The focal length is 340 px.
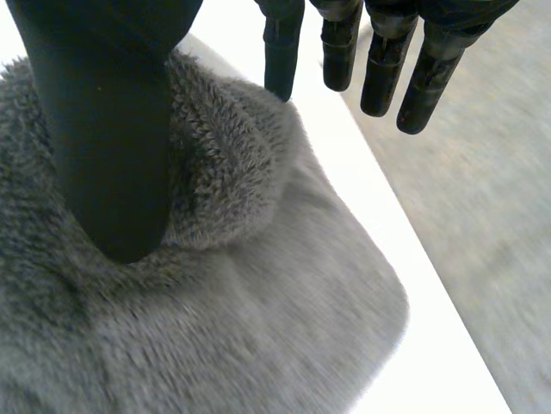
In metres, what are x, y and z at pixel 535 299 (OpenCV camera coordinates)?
(0.405, 0.147, 0.516)

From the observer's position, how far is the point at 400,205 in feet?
2.238

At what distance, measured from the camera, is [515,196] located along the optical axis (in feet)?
1.847

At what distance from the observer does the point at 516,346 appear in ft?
1.702

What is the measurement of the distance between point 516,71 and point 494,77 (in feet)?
0.107

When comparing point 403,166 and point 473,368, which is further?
point 403,166

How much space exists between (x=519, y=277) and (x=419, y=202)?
0.204m

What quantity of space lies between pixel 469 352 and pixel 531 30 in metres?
0.568

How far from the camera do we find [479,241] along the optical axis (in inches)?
22.90

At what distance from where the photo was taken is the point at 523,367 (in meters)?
0.509

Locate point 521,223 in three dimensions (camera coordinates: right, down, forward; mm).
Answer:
(407, 32, 549)

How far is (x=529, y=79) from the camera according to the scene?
1.926ft

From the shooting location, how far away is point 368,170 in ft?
2.249

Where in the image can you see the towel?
(259, 327)

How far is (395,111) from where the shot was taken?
738mm

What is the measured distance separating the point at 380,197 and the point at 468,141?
7.53 inches
